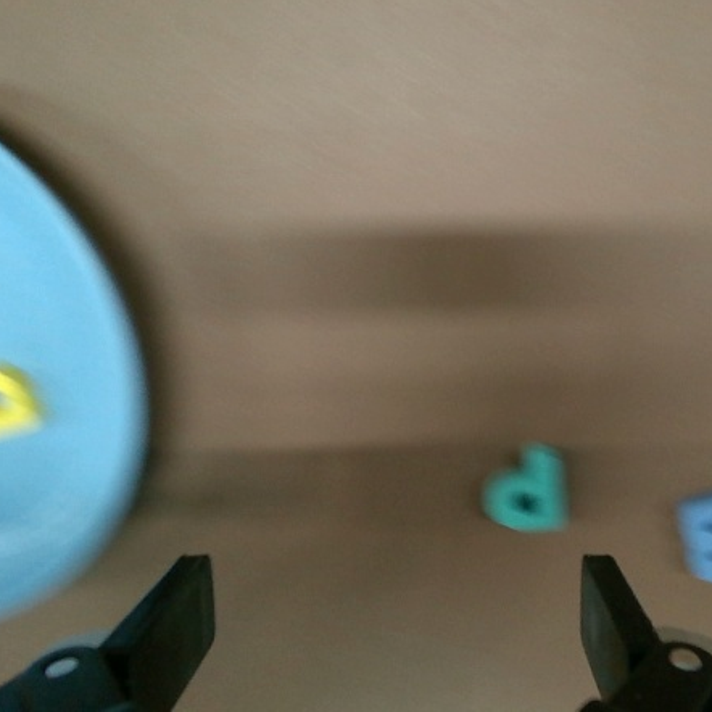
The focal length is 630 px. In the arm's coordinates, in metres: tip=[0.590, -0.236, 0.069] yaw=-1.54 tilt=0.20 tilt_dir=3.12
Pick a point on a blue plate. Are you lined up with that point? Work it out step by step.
Blue plate: at (31, 369)
Going straight down, the gripper lands at: (413, 439)
Error right in the image ~ -0.138 m
Error up in the image ~ 0.032 m
Image right, in the arm's axes = (cos(yaw), sin(yaw)) = (cos(-1.54), sin(-1.54)) = (0.031, -1.000)
Image up, in the arm's axes = (-sin(yaw), cos(yaw)) = (1.000, 0.031)
Move = error right * image right + error up * image up = -0.138 * (0.031, -1.000) + 0.032 * (1.000, 0.031) = (0.028, 0.139) m
Target = tip + move = (0.590, -0.236) + (0.028, 0.139) = (0.618, -0.097) m
Length of the move = sqrt(0.028**2 + 0.139**2) = 0.142 m
Lined up (within 0.02 m)? 0.142 >= 0.02, so no
